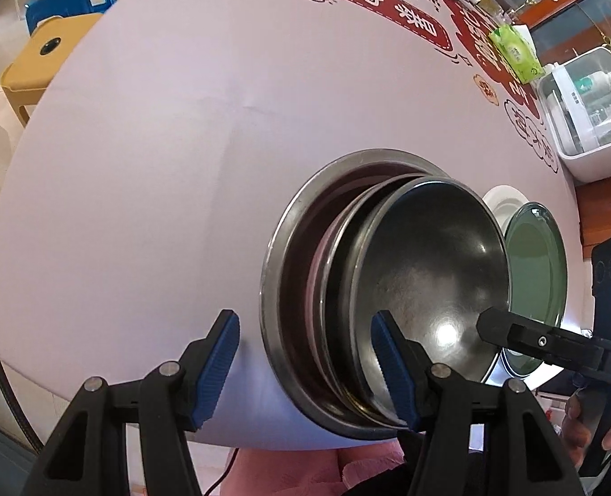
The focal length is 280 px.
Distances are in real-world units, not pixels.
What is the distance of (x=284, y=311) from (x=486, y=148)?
0.30 meters

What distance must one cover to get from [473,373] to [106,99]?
0.29 metres

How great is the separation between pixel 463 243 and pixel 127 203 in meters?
0.19

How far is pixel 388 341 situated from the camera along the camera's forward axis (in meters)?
0.09

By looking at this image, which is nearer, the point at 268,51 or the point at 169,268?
the point at 169,268

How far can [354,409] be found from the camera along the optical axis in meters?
0.10

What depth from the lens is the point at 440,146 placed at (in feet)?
0.72

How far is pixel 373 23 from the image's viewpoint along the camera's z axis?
0.22m

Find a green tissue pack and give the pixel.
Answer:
(517, 53)

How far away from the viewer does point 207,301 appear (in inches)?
5.58

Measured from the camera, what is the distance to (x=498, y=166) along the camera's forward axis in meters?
0.26

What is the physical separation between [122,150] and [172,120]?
37 mm

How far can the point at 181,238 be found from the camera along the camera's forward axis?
0.463 feet

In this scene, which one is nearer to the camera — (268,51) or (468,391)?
(468,391)

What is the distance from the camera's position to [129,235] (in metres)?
0.13

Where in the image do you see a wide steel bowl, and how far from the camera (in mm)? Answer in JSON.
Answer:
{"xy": [277, 266], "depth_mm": 105}

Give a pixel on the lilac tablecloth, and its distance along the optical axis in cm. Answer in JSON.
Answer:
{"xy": [169, 167], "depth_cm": 14.3}

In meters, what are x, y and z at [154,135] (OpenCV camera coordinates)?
(-0.093, -0.070, 0.141)

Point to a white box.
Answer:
(594, 122)

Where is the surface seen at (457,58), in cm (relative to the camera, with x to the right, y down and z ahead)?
(21.2, -26.3, 27.1)

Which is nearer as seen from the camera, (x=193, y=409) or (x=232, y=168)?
(x=193, y=409)

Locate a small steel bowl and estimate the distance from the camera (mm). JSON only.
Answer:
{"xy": [429, 283], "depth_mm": 139}
